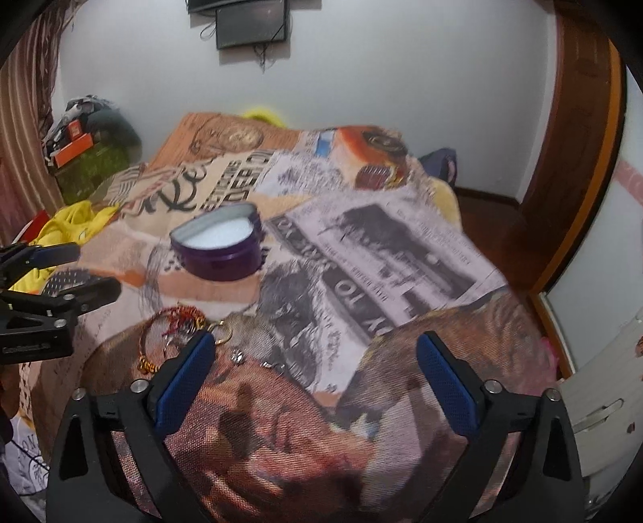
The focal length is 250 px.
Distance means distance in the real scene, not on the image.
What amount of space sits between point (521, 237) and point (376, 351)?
6.112ft

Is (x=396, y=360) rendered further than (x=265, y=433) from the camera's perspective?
Yes

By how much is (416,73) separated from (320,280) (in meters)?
1.523

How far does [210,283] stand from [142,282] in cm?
7.5

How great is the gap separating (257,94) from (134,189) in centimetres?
106.4

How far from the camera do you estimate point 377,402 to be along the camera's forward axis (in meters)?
0.129

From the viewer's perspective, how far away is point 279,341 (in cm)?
16.9

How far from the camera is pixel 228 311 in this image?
0.627ft

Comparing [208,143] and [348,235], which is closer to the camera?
[348,235]

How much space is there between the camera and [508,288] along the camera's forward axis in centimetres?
20.3

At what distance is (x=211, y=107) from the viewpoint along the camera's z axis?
119.6 cm

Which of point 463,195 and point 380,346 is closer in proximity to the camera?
point 380,346

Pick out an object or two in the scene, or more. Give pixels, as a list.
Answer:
- dark screen (251, 22)

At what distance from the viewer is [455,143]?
1.328 meters

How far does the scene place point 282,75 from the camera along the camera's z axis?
1093 millimetres

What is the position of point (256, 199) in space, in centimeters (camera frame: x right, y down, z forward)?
(-7.8, -9.2, 32.9)

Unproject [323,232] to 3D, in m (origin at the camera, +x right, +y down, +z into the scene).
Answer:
(0.011, -0.037, 0.274)

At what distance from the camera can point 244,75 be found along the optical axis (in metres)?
1.074
